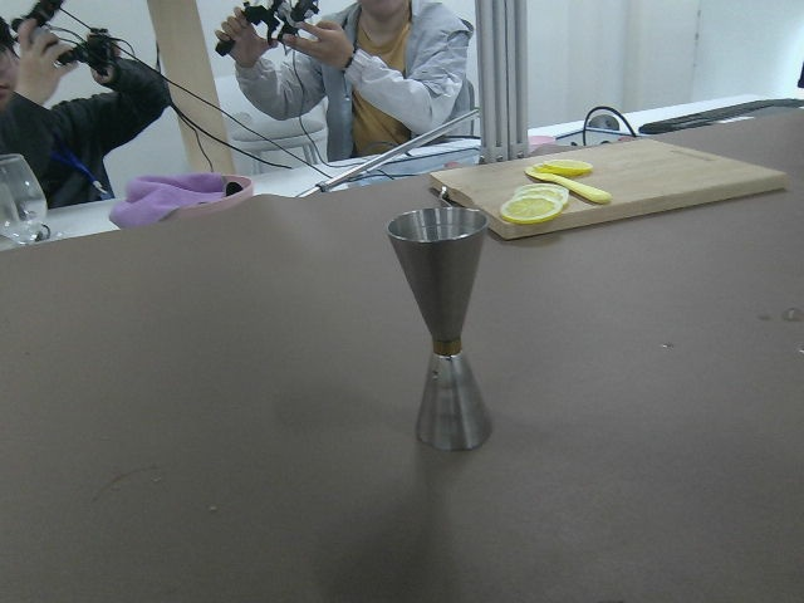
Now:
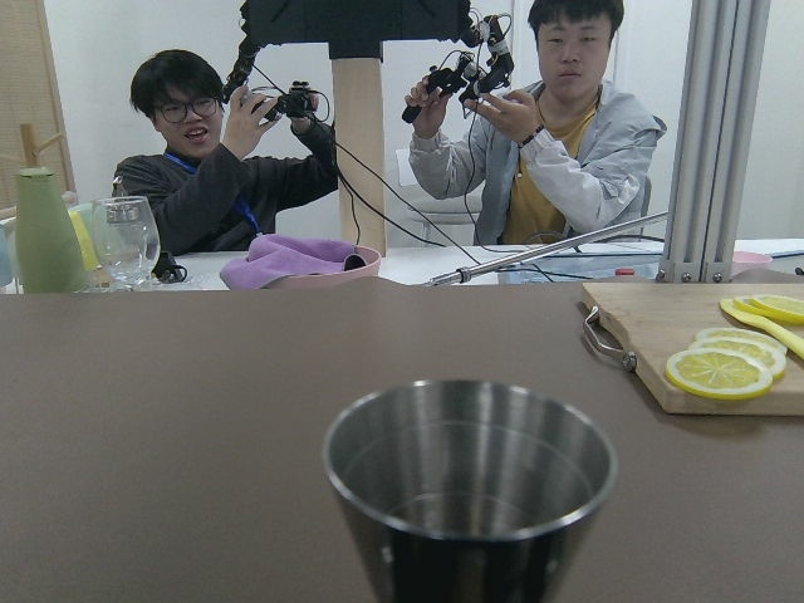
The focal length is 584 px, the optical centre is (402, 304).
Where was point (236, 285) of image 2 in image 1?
[130, 224]
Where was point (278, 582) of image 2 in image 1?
[315, 362]
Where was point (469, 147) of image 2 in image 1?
[296, 71]
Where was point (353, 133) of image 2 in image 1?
[182, 68]
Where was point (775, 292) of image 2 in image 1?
[559, 157]
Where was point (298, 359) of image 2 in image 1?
[239, 260]
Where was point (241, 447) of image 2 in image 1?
[239, 314]
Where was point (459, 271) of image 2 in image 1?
[318, 186]
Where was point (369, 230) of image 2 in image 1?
[219, 162]
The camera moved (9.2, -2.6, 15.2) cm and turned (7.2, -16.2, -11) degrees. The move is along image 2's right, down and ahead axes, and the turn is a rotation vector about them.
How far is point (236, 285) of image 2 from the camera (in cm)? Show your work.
Match in image 1: (130, 224)
Lens distortion: small
With the camera's turn undone = (130, 224) rotated by (-7.2, 16.2, 11) degrees = (324, 271)
Parallax in x = 324 - 236 = 88 px
Pixels from centre = 324 - 402 = -78 px
Depth = (focal length · move right - pixels from centre · move ahead) / parallax = (584 · 9.2 - (-78) · 15.2) / 88 = (5372.8 - (-1185.6)) / 88 = 6558.4 / 88 = 74.5 cm
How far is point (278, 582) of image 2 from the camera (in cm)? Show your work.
Match in image 1: (315, 362)
Lens distortion: small
With the camera's turn undone = (315, 362) rotated by (-7.2, 16.2, 11) degrees = (464, 435)
Parallax in x = 464 - 278 = 186 px
Pixels from centre = 464 - 402 = 62 px
Depth = (focal length · move right - pixels from centre · move ahead) / parallax = (584 · 9.2 - 62 · 15.2) / 186 = (5372.8 - 942.4) / 186 = 4430.4 / 186 = 23.8 cm
